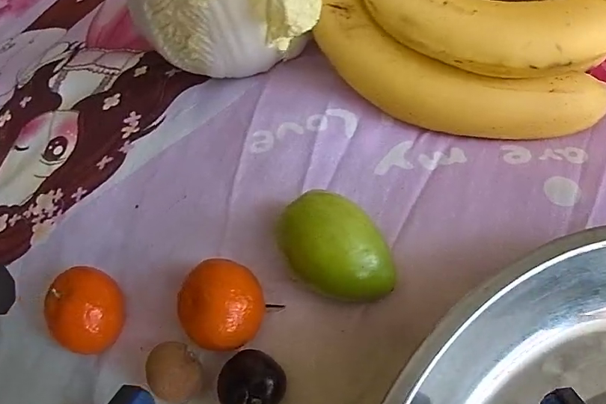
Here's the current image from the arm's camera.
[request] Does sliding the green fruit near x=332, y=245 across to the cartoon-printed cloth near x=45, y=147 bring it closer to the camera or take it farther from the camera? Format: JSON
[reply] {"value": "farther"}
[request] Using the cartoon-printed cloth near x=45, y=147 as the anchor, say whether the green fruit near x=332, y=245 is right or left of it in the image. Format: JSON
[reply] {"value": "right"}
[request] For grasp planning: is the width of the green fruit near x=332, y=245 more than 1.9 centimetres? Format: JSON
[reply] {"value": true}
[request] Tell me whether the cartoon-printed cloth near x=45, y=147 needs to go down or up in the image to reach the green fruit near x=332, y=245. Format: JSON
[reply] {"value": "down"}
